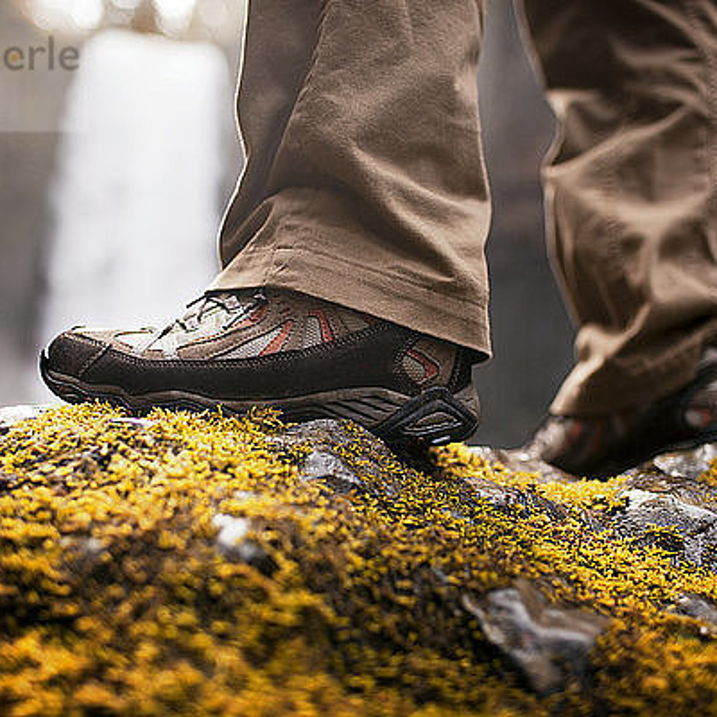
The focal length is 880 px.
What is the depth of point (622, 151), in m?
0.799
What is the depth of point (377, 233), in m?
0.588
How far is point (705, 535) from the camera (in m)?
0.603
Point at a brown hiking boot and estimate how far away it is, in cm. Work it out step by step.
Pixel: (276, 368)
Edge pixels: (47, 350), (470, 382)
Size in the image = √((470 − 47)² + (382 − 350)²) = 424 px
Physical size ≈ 28.4 cm
Depth = focal length × physical size ÷ size in the image = 880 × 28.4 ÷ 424 = 58.9 cm
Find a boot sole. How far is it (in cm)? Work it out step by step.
Pixel: (327, 404)
Edge pixels: (47, 386), (477, 418)
Size in the image = √((477 − 47)² + (418 − 386)²) = 431 px
Physical size ≈ 29.1 cm
Depth = focal length × physical size ÷ size in the image = 880 × 29.1 ÷ 431 = 59.4 cm
